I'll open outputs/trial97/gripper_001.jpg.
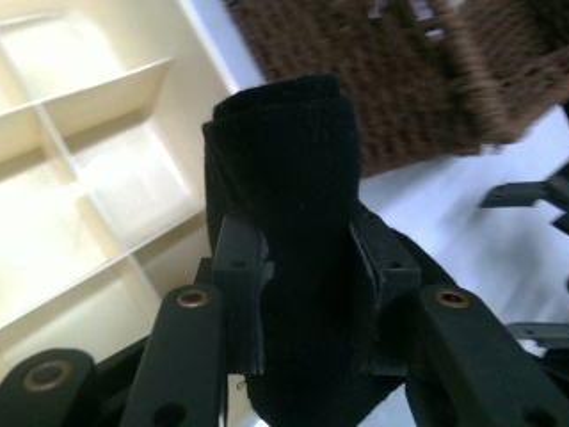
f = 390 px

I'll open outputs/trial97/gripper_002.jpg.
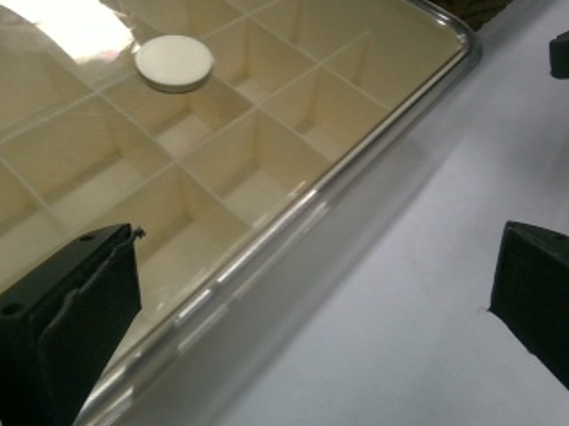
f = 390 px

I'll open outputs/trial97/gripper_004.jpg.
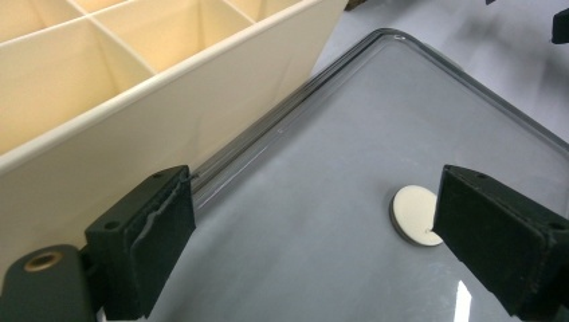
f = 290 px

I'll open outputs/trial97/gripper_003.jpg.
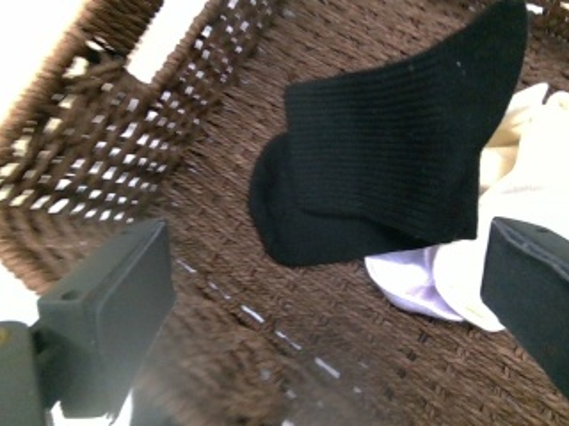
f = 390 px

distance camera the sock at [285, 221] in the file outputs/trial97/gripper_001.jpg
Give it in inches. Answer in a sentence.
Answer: The sock at [285, 221] in the file outputs/trial97/gripper_001.jpg lies at roughly 3.5 inches from the camera.
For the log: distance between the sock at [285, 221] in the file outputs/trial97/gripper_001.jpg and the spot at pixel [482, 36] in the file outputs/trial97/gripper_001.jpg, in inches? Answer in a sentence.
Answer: The Euclidean distance from the sock at [285, 221] in the file outputs/trial97/gripper_001.jpg to the spot at pixel [482, 36] in the file outputs/trial97/gripper_001.jpg measures 15.7 inches.
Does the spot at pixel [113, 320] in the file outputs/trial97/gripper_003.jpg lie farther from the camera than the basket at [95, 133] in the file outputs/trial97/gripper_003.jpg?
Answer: no
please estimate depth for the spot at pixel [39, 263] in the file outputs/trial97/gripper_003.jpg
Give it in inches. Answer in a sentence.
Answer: The distance between the lens and the spot at pixel [39, 263] in the file outputs/trial97/gripper_003.jpg is 5.8 inches.
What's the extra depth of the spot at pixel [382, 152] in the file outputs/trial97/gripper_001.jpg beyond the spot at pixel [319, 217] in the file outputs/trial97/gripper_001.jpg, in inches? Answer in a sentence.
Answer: Compared with the spot at pixel [319, 217] in the file outputs/trial97/gripper_001.jpg, the spot at pixel [382, 152] in the file outputs/trial97/gripper_001.jpg is farther from the lens by 4.6 inches.
